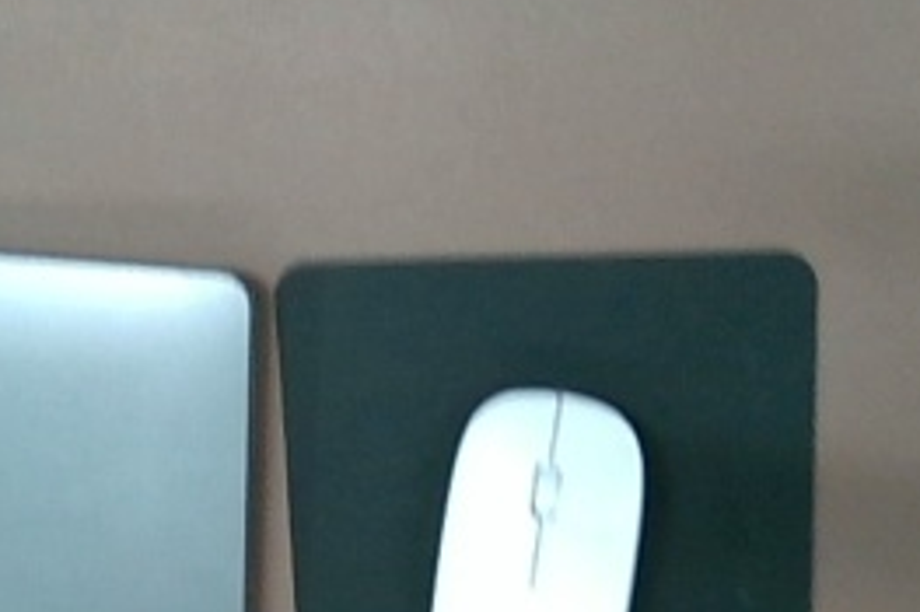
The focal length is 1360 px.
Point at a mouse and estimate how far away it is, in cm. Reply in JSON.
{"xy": [547, 473], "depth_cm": 40.3}
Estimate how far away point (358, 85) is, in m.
0.412
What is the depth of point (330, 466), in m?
0.436
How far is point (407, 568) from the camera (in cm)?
43.7
